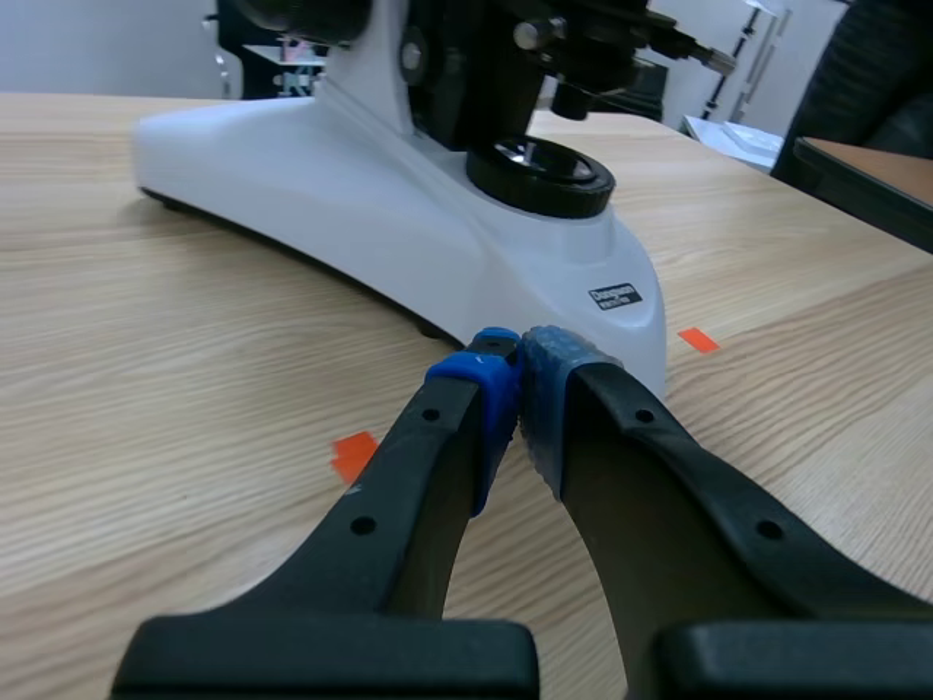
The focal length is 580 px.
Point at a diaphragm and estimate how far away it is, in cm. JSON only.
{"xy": [551, 175], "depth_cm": 22.4}
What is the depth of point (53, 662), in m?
0.134
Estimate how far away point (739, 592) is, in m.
0.064
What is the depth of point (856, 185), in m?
0.794
